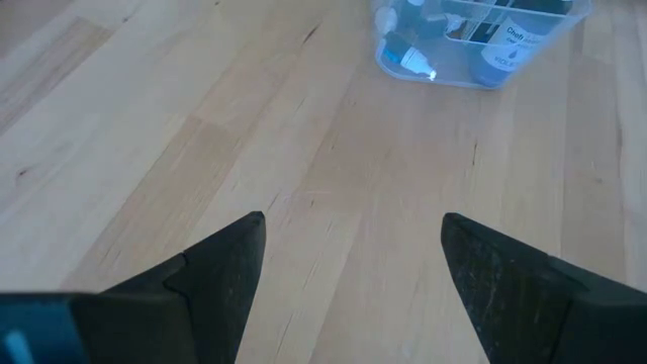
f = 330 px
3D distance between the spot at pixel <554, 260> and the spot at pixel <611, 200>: 0.252m
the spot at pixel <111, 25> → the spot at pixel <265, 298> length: 0.252m
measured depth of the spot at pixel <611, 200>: 0.256m
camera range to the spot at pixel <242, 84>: 0.256m
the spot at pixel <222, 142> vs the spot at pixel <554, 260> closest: The spot at pixel <554, 260>
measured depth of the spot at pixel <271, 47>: 0.278m
